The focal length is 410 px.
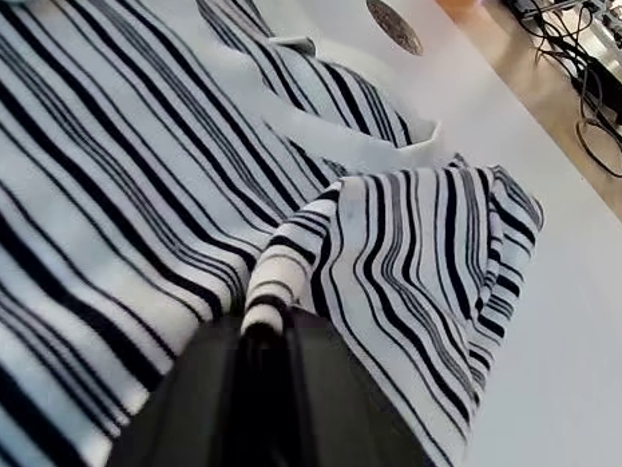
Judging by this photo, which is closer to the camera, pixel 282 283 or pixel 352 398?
pixel 352 398

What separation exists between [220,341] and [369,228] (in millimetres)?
80

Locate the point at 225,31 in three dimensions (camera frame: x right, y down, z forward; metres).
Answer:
(-0.039, -0.090, 0.190)

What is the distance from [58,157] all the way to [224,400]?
91 mm

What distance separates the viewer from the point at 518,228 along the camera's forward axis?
202mm

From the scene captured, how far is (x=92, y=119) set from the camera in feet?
0.412

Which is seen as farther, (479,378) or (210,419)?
(479,378)

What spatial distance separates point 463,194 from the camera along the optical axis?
0.186 m

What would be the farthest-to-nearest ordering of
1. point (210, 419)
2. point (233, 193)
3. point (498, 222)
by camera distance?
1. point (498, 222)
2. point (233, 193)
3. point (210, 419)

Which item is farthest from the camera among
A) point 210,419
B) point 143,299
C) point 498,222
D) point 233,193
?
point 498,222

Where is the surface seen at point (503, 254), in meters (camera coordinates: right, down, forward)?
(0.085, 0.010, 0.186)

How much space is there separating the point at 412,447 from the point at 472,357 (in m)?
0.095

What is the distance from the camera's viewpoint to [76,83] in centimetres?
13.0

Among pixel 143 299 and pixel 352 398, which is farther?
pixel 143 299

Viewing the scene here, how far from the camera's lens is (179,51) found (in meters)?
0.163

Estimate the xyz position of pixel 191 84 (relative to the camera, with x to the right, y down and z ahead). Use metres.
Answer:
(-0.045, -0.056, 0.157)

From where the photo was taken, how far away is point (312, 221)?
13.1 cm

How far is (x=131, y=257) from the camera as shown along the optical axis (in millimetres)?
107

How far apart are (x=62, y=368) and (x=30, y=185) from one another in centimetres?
5.1

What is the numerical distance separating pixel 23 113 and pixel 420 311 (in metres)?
0.140

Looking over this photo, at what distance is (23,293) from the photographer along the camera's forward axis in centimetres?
9.0

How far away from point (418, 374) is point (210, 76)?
13.4cm

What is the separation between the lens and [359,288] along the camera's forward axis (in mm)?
133
